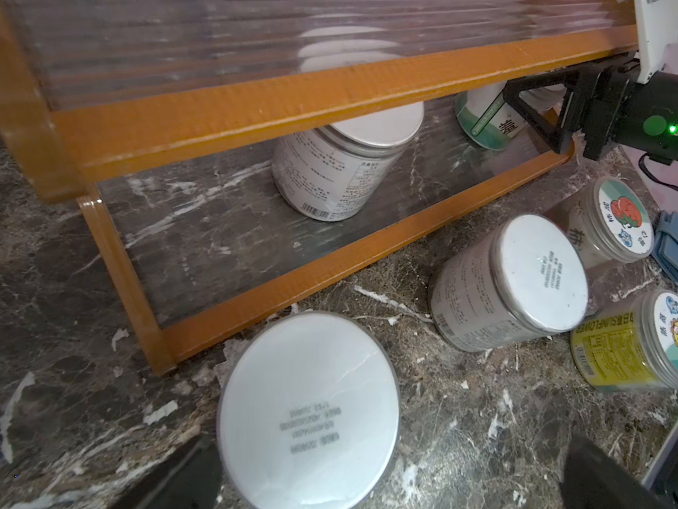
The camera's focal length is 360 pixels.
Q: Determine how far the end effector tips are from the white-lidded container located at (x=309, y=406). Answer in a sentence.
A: The gap from the gripper tips to the white-lidded container located at (x=309, y=406) is around 3.1 inches.
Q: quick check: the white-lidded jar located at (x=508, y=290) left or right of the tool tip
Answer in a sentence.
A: To line up with the white-lidded jar located at (x=508, y=290), the gripper must shift right.
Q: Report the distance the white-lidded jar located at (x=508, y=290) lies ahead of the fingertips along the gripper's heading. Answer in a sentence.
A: Only counting the approach direction, the white-lidded jar located at (x=508, y=290) is forward of the fingertip plane by 5.7 inches.
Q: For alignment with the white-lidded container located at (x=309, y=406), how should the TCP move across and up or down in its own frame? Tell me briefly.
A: You'd move 1.4 inches to the left and 1.8 inches down.
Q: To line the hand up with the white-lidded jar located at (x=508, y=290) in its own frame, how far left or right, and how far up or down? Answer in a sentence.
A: It's 3.2 inches to the right and 1.8 inches down in the gripper's frame.
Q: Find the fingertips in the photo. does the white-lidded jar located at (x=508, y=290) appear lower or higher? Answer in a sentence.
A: The white-lidded jar located at (x=508, y=290) is higher in the photo.
